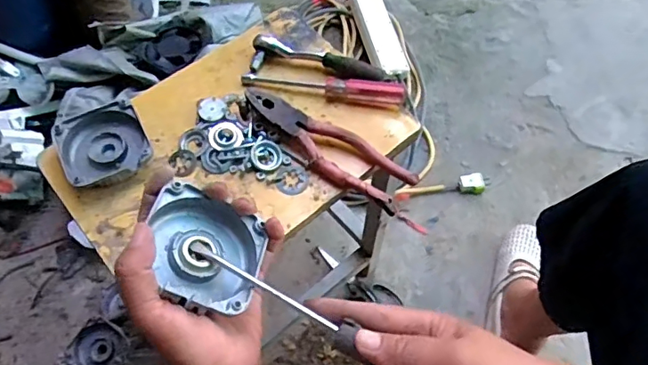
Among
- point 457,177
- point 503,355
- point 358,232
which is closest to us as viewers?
point 503,355

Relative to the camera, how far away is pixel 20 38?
3.284 feet

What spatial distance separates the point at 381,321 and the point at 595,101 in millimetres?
958

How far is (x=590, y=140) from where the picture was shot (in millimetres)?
1074

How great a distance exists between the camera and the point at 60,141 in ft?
1.711

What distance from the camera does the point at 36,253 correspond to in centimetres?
94.2

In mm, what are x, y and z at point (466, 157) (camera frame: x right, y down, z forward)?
(287, -51, 1062)

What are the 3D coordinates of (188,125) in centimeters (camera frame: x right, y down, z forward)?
(-14.7, -6.2, 57.0)

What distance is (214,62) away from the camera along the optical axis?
60.0 cm

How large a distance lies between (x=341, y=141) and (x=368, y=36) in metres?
0.639

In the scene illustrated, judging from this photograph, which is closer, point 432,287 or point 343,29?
point 432,287

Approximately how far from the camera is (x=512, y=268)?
88.4cm

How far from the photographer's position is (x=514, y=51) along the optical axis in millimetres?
1178

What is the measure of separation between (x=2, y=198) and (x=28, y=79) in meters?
0.241

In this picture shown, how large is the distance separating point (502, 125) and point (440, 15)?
0.325 meters

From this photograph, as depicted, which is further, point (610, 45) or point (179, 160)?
point (610, 45)

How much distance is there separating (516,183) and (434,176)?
0.157m

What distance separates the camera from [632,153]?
3.459 feet

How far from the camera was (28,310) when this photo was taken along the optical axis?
2.958 feet

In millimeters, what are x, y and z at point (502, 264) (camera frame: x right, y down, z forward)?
(309, 143, 915)

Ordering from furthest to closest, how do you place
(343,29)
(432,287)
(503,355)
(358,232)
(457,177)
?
(343,29) → (457,177) → (432,287) → (358,232) → (503,355)

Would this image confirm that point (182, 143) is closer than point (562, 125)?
Yes

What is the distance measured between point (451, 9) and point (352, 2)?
0.269m
